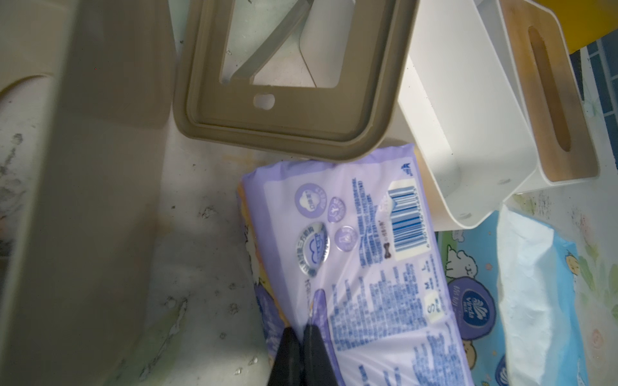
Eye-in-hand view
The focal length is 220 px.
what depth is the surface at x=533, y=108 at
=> Estimated at 18.4 centimeters.
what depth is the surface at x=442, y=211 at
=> Estimated at 13.7 centimeters.
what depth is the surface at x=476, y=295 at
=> Estimated at 15.0 centimeters.
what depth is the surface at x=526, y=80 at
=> Estimated at 18.7 centimeters.
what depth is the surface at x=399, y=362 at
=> Estimated at 8.5 centimeters.
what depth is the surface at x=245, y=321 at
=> Estimated at 13.1 centimeters.
